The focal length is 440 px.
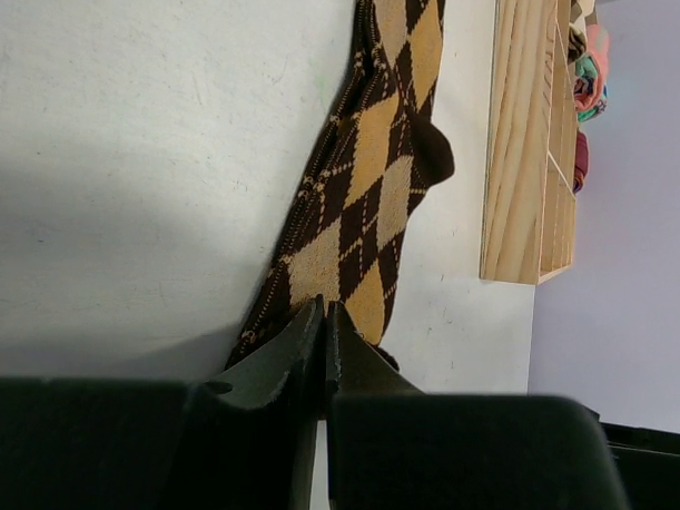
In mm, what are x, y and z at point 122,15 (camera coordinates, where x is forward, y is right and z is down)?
(96, -48, -53)

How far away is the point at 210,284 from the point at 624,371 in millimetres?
775

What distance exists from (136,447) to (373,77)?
16.5 centimetres

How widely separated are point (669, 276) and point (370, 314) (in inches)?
27.11

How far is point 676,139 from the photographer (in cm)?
65.8

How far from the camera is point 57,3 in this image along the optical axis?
0.085 metres

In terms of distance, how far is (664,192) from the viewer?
0.666 metres

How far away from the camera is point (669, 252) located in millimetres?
662

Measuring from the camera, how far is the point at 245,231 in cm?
13.4

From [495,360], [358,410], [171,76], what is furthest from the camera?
[495,360]

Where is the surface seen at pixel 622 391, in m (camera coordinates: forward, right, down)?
(0.694, 0.457, 0.221)

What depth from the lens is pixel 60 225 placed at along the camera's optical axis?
0.289 ft

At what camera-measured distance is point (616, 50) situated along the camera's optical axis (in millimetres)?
701

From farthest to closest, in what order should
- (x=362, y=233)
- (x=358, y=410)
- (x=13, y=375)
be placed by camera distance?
(x=362, y=233)
(x=13, y=375)
(x=358, y=410)

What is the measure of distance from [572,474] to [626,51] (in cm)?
86.9

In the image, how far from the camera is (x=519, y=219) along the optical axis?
0.370 metres

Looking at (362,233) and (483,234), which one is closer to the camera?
(362,233)

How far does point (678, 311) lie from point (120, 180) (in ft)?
2.634

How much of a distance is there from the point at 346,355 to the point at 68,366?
5.9cm

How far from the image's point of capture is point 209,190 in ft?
0.397

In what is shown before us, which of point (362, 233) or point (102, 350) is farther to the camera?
point (362, 233)

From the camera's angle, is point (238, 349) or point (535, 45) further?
point (535, 45)

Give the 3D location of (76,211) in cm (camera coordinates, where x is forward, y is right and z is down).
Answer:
(9.0, -5.5, -0.9)
